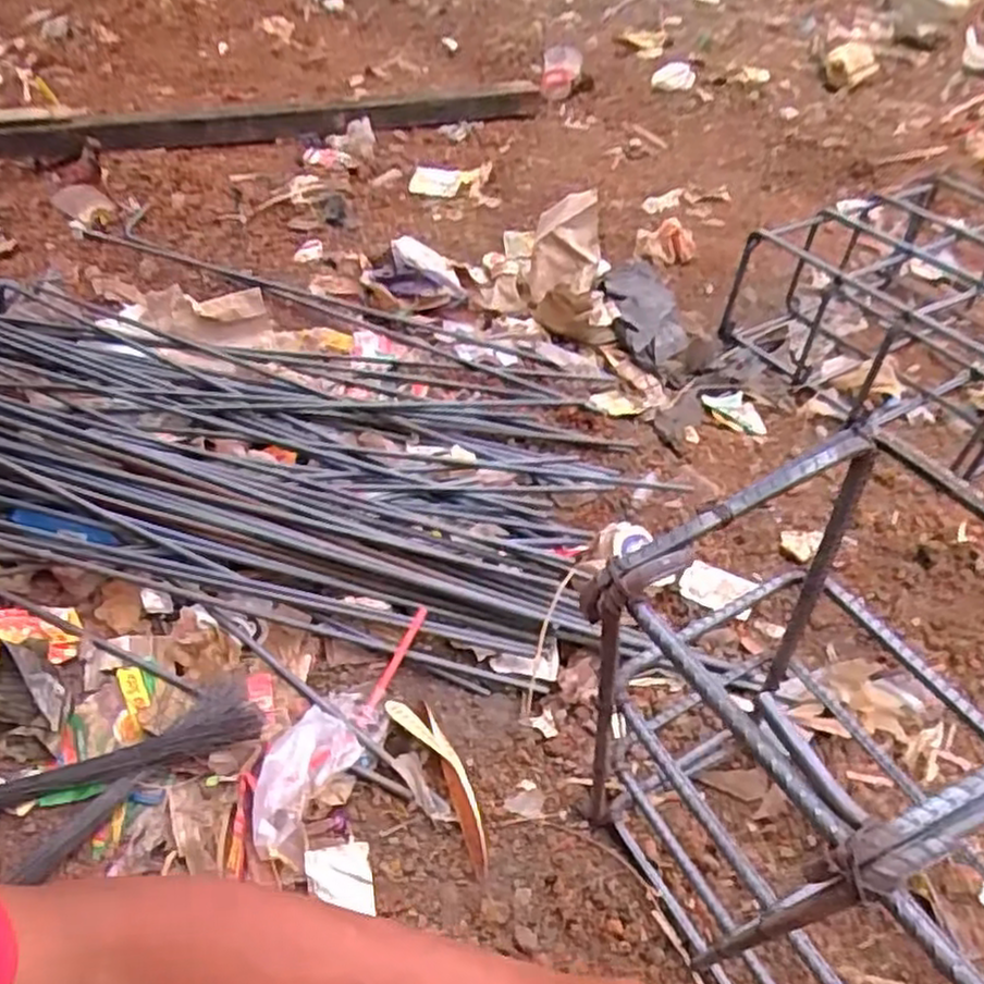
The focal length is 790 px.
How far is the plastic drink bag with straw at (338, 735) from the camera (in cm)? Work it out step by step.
Edges: (419, 609), (271, 860)
True span ≈ 25.0 cm
Span in the image = sqrt((419 - 271)^2 + (860 - 609)^2) = 291 px
Distance from the camera = focal length * true span / span in the image = 790 * 25.0 / 291 = 67.9 cm
